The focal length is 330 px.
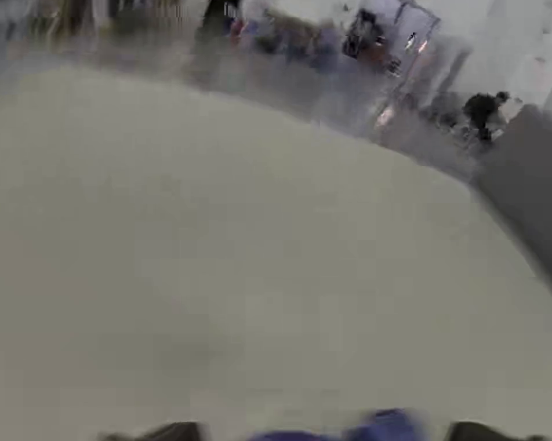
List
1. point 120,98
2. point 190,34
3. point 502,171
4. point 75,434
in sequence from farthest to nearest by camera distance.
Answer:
point 190,34, point 502,171, point 120,98, point 75,434

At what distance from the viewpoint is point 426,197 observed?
3.461ft

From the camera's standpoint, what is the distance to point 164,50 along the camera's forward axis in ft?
12.377

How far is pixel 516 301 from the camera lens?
2.301ft

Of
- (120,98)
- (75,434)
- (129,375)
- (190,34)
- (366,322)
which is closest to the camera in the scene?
(75,434)

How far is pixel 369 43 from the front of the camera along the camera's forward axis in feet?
20.819

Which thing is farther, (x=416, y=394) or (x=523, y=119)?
(x=523, y=119)

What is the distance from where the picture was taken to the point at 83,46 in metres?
3.226

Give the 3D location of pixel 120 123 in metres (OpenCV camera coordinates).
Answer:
(-0.415, -0.268, 0.816)

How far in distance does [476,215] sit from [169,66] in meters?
3.222

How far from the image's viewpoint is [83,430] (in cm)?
26.8

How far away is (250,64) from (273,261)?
4.524 meters

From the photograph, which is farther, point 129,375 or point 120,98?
point 120,98

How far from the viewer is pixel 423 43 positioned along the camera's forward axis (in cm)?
611.8

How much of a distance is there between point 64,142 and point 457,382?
0.947 metres

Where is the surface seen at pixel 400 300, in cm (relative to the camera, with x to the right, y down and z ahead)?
(23.3, 14.7, 57.6)

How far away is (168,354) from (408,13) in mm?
7743

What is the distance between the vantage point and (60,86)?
92.8 centimetres

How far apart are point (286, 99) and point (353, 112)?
1.088 meters

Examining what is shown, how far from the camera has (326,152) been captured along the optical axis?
106.3cm

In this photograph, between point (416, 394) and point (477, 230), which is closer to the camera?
point (416, 394)

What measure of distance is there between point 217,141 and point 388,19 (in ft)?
23.100

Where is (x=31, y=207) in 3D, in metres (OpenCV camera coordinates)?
(-0.437, -0.043, 0.496)
